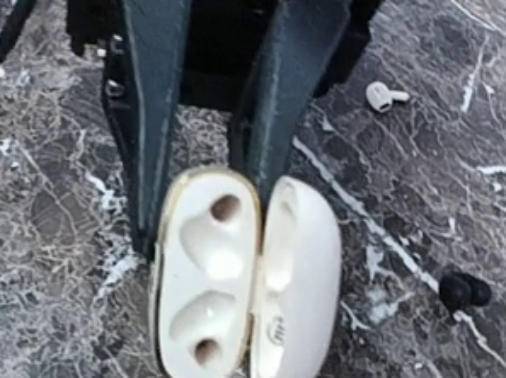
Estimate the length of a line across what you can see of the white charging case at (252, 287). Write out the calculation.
Real size ≈ 4.3 cm
Endpoints: (154, 272), (337, 301)
Size in pixels = √((337 - 154)² + (301 - 272)²) = 185 px
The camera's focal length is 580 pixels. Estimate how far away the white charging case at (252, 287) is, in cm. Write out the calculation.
Distance = focal length · real size / size in pixels = 580 · 4.3 / 185 = 13.5 cm
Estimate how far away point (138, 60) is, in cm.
14.5
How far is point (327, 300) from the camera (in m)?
0.127
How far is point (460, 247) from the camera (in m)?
0.299
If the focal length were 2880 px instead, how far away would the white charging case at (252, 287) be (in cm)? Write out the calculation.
Distance = focal length · real size / size in pixels = 2880 · 4.3 / 185 = 66.9 cm
